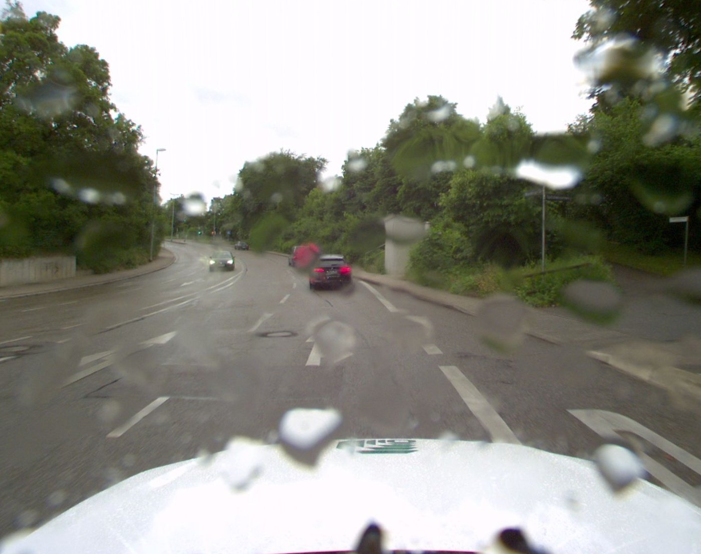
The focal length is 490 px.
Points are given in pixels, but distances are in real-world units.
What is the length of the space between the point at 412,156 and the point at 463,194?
84.9 feet

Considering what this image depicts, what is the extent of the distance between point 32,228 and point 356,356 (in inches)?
925

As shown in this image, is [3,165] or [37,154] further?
[37,154]

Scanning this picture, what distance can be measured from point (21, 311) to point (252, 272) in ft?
63.1

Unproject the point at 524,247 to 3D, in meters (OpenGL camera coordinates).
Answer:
(6.75, 1.15, -18.39)

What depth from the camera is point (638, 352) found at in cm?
707

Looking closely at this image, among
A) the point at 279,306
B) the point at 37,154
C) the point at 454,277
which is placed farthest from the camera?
the point at 37,154

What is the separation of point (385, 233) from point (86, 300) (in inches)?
757

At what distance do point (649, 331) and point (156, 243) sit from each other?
48.6 m

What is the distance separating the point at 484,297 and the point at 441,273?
17.5ft

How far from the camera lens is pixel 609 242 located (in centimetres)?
2800

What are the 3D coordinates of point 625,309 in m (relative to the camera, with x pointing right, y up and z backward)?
(7.19, -0.83, -12.42)

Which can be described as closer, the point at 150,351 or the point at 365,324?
the point at 150,351

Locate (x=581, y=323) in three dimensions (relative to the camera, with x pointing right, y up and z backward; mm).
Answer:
(5120, -1012, -10565)

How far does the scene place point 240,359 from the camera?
7422 millimetres

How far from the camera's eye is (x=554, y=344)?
8353 millimetres

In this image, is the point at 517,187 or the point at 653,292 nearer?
the point at 653,292

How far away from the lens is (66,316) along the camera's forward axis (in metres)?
13.1

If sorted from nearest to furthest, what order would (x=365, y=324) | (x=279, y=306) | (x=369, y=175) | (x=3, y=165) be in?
(x=365, y=324)
(x=279, y=306)
(x=3, y=165)
(x=369, y=175)

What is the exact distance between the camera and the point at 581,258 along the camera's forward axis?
15904 mm

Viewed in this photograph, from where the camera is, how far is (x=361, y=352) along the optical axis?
780cm

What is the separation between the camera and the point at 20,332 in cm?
1063

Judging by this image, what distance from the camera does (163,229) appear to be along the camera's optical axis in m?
51.8
